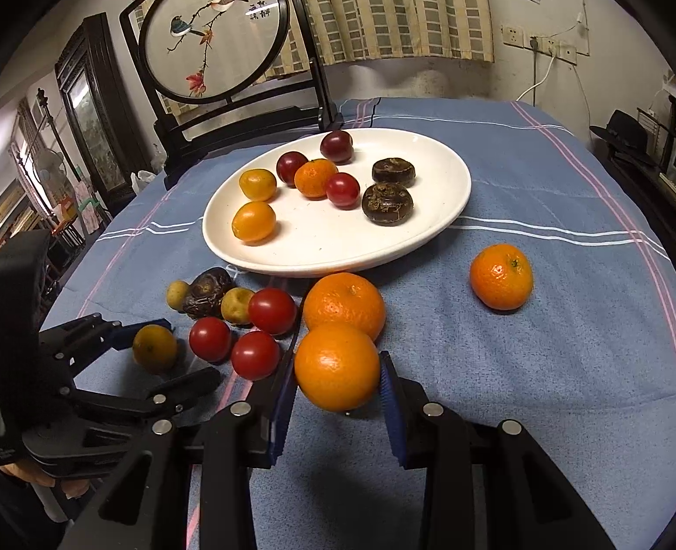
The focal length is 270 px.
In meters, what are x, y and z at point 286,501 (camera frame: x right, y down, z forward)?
(-0.027, 0.115, 0.099)

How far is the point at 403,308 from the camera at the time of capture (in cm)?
16.6

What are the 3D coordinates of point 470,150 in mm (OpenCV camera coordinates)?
(176, -168, 300)

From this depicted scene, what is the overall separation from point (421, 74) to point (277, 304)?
1075 millimetres

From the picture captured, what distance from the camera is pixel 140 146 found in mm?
1187

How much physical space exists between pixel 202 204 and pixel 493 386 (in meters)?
0.395

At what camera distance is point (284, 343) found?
16.7cm

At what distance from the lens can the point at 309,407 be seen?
5.31 inches

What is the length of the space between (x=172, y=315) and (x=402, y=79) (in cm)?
108.9

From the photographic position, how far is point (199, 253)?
0.833 ft

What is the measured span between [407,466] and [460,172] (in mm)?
231

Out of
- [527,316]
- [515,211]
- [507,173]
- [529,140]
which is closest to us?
[527,316]

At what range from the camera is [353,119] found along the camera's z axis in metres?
0.450

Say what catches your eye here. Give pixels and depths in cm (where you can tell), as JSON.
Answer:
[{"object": "orange", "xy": [336, 366], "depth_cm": 9.7}, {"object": "lone mandarin", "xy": [501, 276], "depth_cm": 13.6}, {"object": "worktop", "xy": [532, 365], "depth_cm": 12.0}, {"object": "counter", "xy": [554, 365], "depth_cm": 11.4}, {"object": "plate", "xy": [445, 211]}]

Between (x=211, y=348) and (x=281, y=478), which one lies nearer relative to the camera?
(x=281, y=478)

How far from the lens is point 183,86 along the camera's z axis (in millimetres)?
349

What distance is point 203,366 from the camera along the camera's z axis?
0.539ft

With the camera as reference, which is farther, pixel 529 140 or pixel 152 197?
pixel 152 197
